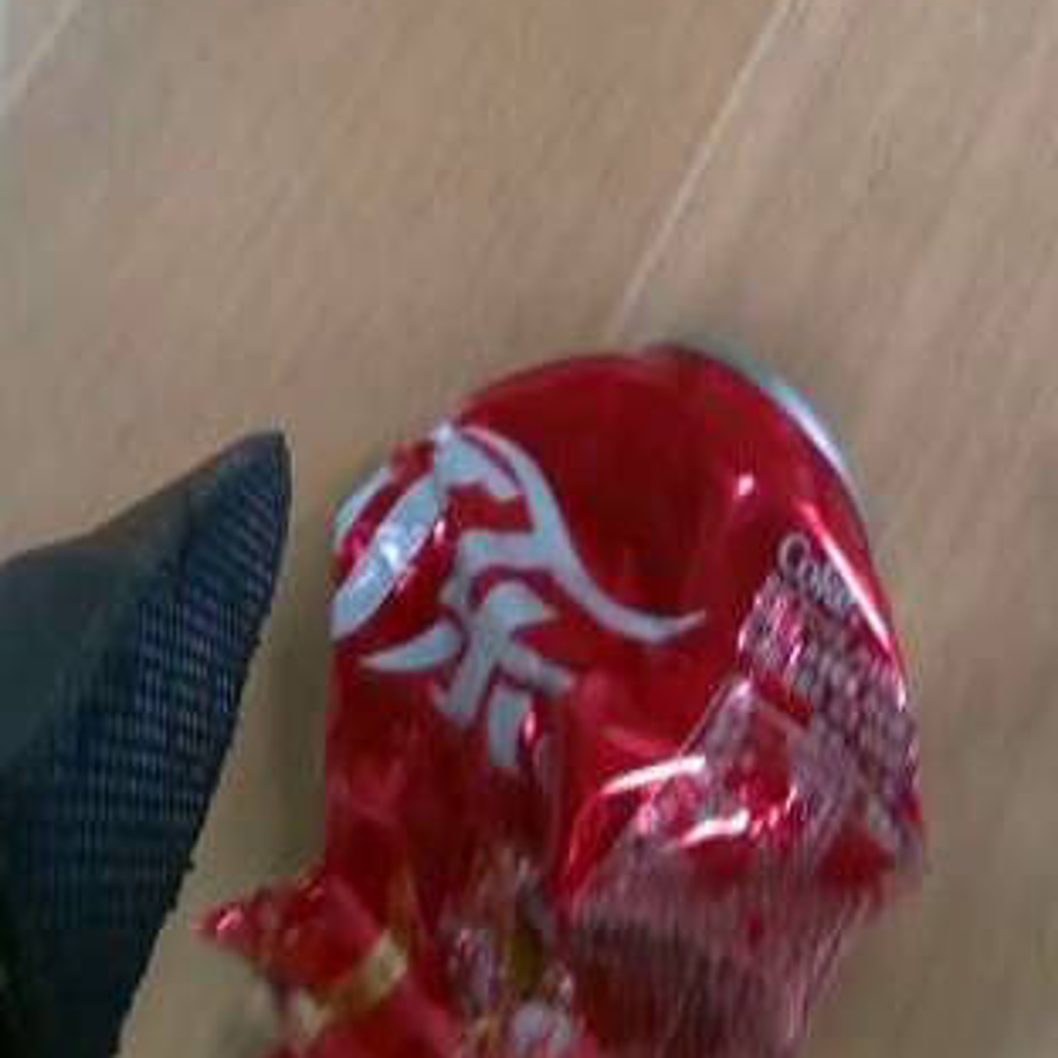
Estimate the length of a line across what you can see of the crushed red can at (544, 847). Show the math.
Real span ≈ 7.4 cm
Opposite edges: (326, 776), (841, 945)
Span in pixels = sqrt((841 - 326)^2 + (945 - 776)^2) = 542 px
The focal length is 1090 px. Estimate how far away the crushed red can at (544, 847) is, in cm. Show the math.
Depth = focal length * real span / span in pixels = 1090 * 7.4 / 542 = 14.9 cm
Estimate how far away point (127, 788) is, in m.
0.09
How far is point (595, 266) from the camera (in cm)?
21.0
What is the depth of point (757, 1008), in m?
0.14
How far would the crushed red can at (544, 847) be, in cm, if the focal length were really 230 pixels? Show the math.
Depth = focal length * real span / span in pixels = 230 * 7.4 / 542 = 3.1 cm
